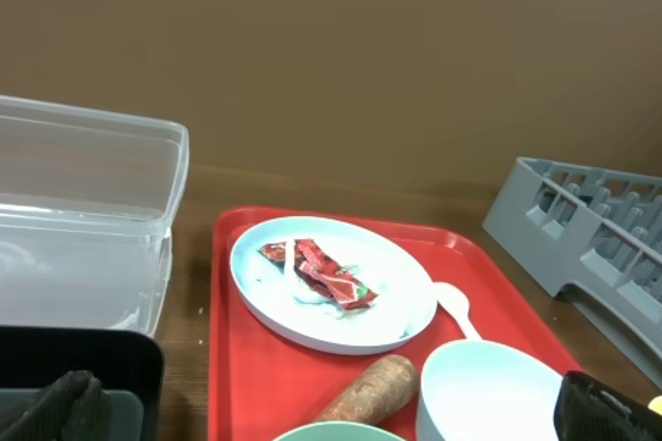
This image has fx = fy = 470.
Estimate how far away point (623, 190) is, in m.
0.662
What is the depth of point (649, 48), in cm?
64.5
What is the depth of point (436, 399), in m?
0.304
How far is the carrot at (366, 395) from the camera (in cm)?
28.8
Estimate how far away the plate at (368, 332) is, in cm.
39.9
